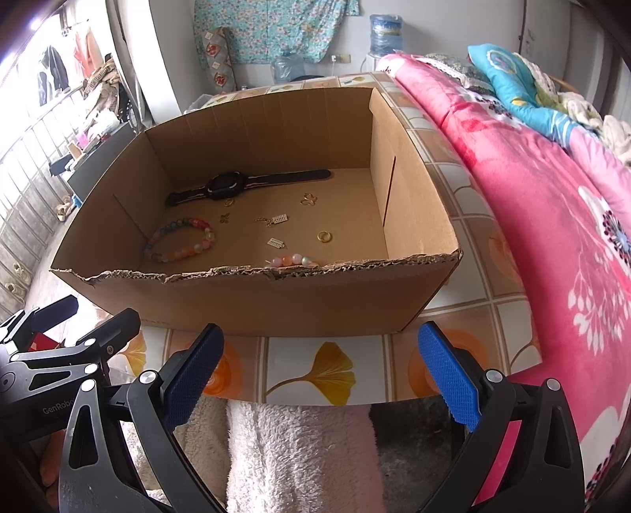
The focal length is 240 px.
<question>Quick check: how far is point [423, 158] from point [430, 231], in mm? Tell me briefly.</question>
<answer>Around 220 millimeters, point to point.</answer>
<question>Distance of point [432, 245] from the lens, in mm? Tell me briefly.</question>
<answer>Looks like 112 millimeters.</answer>
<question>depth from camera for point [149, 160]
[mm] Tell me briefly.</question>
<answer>I'd say 243 millimeters.</answer>
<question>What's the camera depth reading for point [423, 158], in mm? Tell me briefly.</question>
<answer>Looks like 281 millimeters.</answer>
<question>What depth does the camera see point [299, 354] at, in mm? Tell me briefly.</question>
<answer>That's 177 millimeters.</answer>
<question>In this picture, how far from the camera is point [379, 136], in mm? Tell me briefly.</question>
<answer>Its depth is about 214 millimeters.</answer>
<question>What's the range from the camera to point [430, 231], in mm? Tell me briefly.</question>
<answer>Roughly 114 millimeters.</answer>
